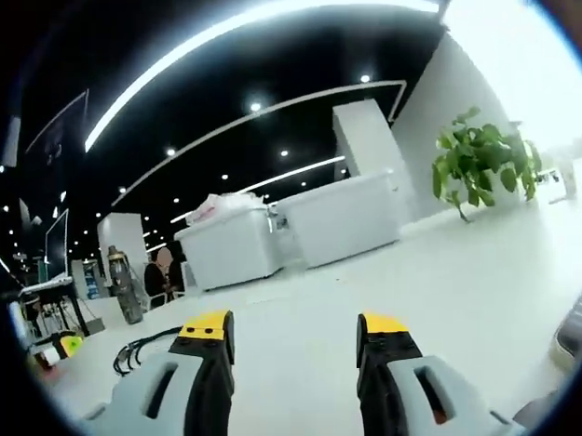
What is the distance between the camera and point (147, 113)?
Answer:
2.00 meters
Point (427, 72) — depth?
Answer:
1.77 meters
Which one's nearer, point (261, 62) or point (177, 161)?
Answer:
point (261, 62)
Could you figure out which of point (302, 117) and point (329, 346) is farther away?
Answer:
point (302, 117)
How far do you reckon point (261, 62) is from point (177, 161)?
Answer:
2.59 meters
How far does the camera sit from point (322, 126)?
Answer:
3.72 meters
